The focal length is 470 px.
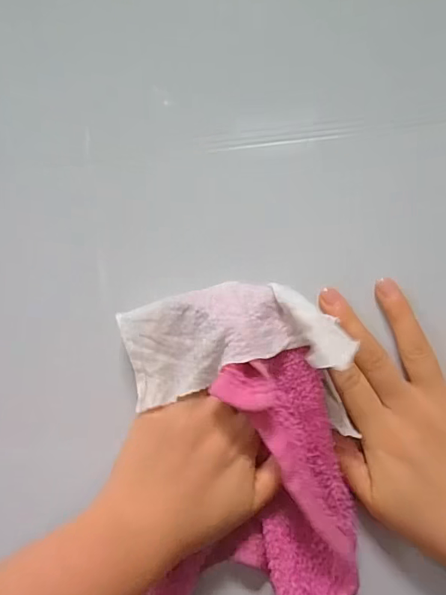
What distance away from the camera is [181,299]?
0.979 ft

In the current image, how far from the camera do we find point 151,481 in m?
0.265

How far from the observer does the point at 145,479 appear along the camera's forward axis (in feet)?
0.873

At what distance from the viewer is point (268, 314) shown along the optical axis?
11.36 inches

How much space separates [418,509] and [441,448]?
0.036m

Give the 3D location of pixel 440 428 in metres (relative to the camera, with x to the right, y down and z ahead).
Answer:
(0.124, 0.075, 0.267)

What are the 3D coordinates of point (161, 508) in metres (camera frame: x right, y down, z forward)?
(-0.034, 0.116, 0.257)

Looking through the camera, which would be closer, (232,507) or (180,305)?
(232,507)

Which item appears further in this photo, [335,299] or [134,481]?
[335,299]

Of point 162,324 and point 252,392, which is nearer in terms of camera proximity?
point 252,392

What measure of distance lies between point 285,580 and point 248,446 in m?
0.080

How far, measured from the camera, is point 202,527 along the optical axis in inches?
10.25

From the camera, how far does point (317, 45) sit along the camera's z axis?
170.9 cm

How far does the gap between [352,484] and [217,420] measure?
87 millimetres

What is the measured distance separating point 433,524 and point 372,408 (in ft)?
0.219

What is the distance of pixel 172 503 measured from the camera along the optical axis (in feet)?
0.852

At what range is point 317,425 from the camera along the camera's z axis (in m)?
0.273

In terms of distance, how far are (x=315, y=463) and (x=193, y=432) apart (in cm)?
7.4

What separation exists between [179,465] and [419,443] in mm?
138

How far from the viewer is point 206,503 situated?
26.5cm

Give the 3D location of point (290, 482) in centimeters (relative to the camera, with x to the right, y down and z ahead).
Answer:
(3.8, 10.5, 26.4)
